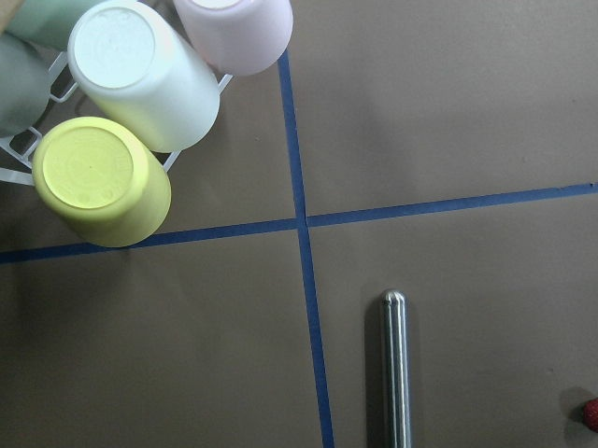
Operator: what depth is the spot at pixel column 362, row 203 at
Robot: 389 millimeters.
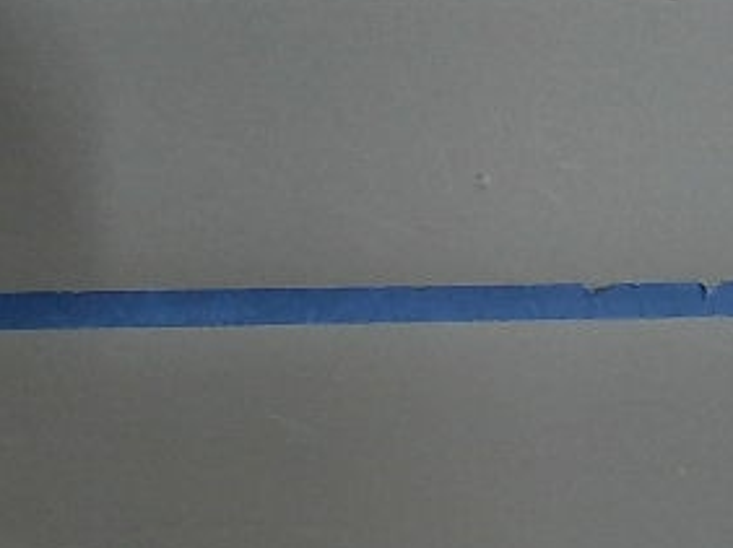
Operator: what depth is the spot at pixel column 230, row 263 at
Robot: 331 millimeters.
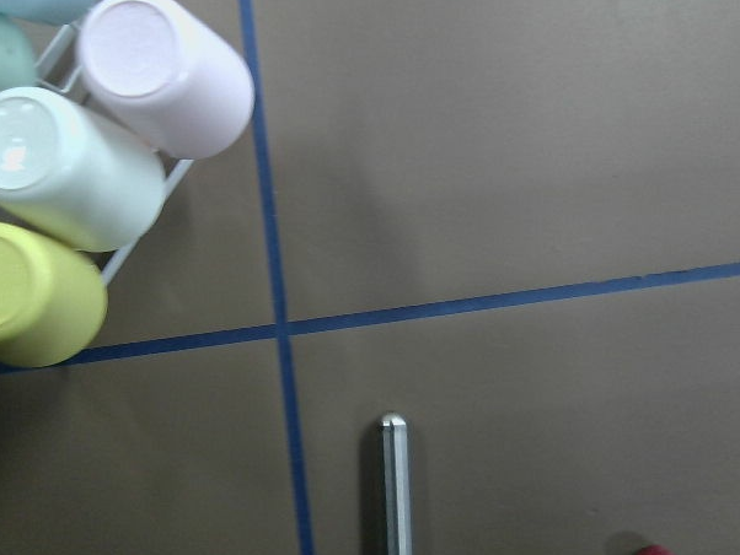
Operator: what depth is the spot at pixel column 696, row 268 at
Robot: 426 millimeters.
